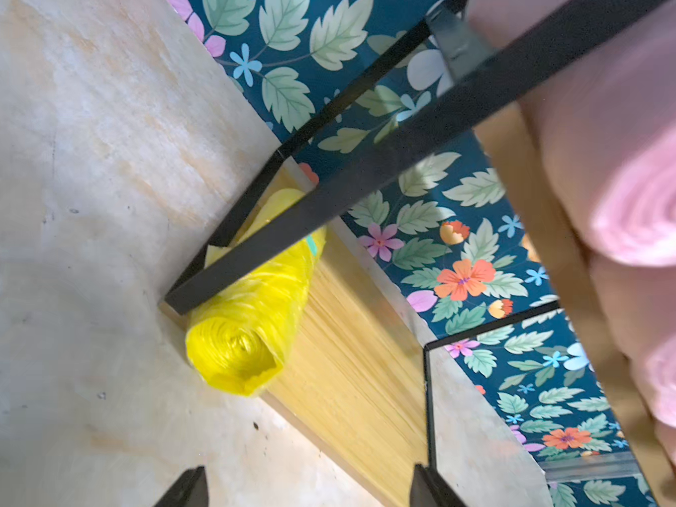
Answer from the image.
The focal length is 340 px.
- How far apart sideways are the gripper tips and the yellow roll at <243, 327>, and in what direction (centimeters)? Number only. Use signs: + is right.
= -3.2
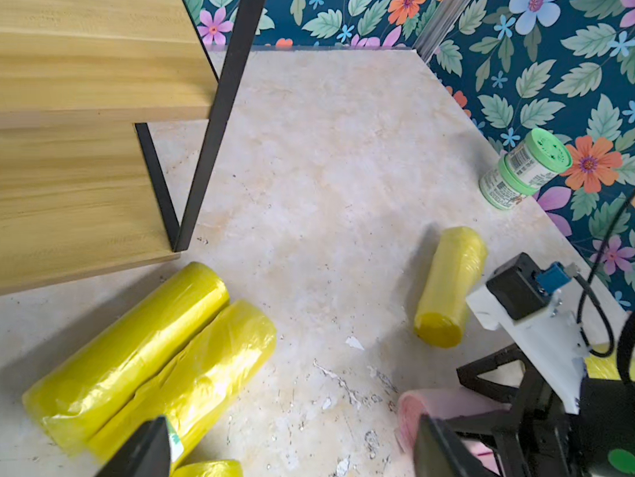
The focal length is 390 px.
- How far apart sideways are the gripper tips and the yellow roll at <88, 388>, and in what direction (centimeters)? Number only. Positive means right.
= -13.2
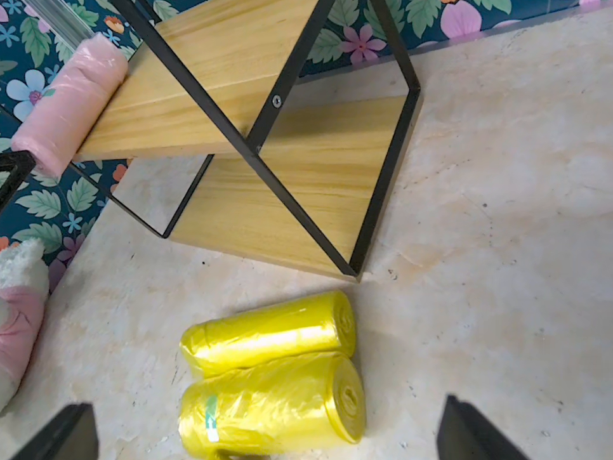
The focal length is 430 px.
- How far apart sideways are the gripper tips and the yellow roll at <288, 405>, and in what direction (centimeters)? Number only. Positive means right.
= +2.0
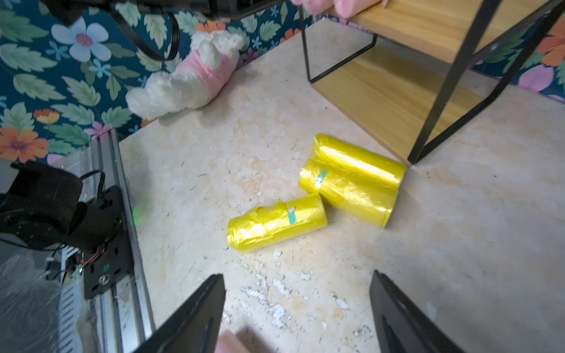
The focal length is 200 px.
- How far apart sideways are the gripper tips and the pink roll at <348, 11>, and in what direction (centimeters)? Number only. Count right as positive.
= +6.8
